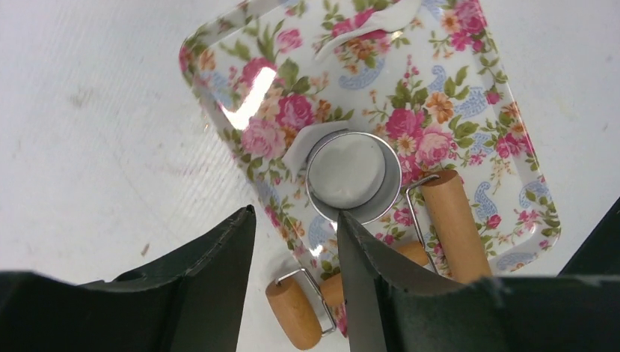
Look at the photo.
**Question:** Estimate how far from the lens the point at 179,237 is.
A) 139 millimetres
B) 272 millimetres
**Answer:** B) 272 millimetres

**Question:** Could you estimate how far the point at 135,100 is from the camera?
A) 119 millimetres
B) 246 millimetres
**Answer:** B) 246 millimetres

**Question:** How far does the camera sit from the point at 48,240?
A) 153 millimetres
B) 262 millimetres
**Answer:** B) 262 millimetres

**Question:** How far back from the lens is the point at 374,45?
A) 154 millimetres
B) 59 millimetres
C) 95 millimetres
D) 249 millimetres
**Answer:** D) 249 millimetres

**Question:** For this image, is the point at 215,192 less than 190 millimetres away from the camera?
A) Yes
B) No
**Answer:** B) No

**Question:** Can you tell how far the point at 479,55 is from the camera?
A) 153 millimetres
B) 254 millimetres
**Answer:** B) 254 millimetres

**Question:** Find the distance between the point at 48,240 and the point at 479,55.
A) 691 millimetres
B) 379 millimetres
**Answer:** B) 379 millimetres

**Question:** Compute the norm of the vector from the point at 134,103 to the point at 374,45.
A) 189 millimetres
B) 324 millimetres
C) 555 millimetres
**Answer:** A) 189 millimetres

